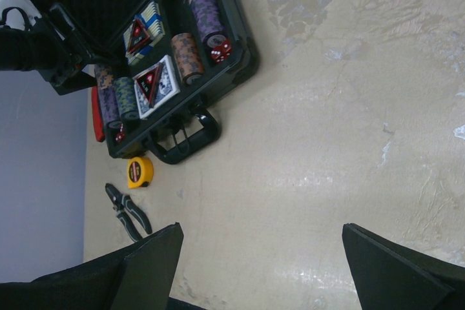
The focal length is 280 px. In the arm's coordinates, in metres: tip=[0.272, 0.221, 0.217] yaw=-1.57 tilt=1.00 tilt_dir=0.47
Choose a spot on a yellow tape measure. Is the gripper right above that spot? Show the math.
Yellow tape measure: at (141, 166)
Spot straight below the gripper: (366, 207)
Gap right in the image ≈ -0.392 m
Gap up in the image ≈ 0.064 m
Image right, in the arm's axes = (cos(yaw), sin(yaw)) = (cos(-1.57), sin(-1.57)) = (0.001, -1.000)
Image up, in the arm's axes = (-sin(yaw), cos(yaw)) = (1.000, 0.001)
Move = gap right · image right + gap up · image up = -0.392 · (0.001, -1.000) + 0.064 · (1.000, 0.001) = (0.064, 0.392) m
Target = tip + move = (0.272, 0.221) + (0.064, 0.392) = (0.336, 0.613) m
Distance to move = √(0.064² + 0.392²) = 0.397 m
Lined up (within 0.02 m)? 0.397 ≥ 0.02, so no
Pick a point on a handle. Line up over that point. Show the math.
Handle: at (171, 156)
Spot straight below the gripper: (366, 207)
Gap right in the image ≈ -0.303 m
Gap up in the image ≈ 0.075 m
Image right, in the arm's axes = (cos(yaw), sin(yaw)) = (cos(-1.57), sin(-1.57)) = (0.001, -1.000)
Image up, in the arm's axes = (-sin(yaw), cos(yaw)) = (1.000, 0.001)
Move = gap right · image right + gap up · image up = -0.303 · (0.001, -1.000) + 0.075 · (1.000, 0.001) = (0.075, 0.303) m
Target = tip + move = (0.272, 0.221) + (0.075, 0.303) = (0.347, 0.524) m
Distance to move = √(0.075² + 0.303²) = 0.312 m
Lined up to begin with (within 0.02 m)? 0.312 ≥ 0.02, so no
